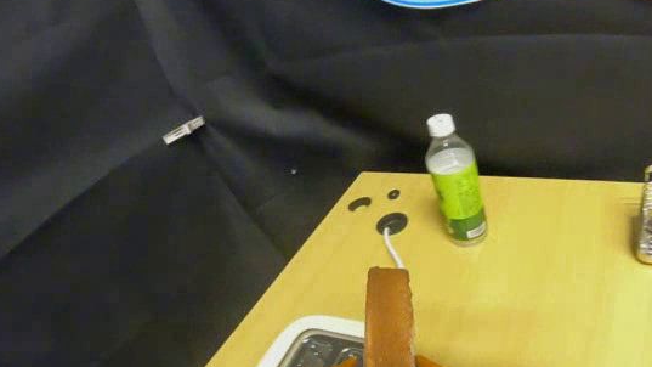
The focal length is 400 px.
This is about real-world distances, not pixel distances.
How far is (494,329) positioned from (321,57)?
2.033 feet

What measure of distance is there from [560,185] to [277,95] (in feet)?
2.013

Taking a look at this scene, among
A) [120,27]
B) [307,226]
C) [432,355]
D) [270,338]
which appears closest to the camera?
[432,355]

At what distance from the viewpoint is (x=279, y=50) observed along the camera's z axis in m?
0.773

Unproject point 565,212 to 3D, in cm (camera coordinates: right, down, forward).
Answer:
(36.2, 4.7, 52.8)

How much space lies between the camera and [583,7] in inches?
17.03

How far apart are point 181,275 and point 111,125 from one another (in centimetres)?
39.8

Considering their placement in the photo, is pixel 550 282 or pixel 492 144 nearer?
pixel 550 282

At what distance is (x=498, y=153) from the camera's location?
0.684 m

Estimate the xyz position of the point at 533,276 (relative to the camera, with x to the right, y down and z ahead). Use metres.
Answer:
(0.264, 0.137, 0.449)

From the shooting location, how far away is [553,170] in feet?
2.104

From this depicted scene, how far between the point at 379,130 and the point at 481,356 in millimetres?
544

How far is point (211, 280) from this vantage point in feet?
2.913

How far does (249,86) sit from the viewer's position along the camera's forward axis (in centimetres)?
86.4

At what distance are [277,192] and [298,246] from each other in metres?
0.170

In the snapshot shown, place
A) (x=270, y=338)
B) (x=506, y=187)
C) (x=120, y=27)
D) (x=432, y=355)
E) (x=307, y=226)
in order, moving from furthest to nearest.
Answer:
1. (x=307, y=226)
2. (x=120, y=27)
3. (x=506, y=187)
4. (x=270, y=338)
5. (x=432, y=355)

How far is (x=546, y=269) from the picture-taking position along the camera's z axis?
0.450m

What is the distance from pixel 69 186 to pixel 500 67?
815 millimetres

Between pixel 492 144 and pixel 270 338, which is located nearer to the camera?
pixel 270 338

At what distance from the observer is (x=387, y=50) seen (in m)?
0.661

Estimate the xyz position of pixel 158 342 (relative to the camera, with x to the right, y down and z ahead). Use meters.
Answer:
(-0.390, 0.392, 0.772)

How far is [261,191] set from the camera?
98.0 cm

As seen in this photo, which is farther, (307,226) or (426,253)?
(307,226)
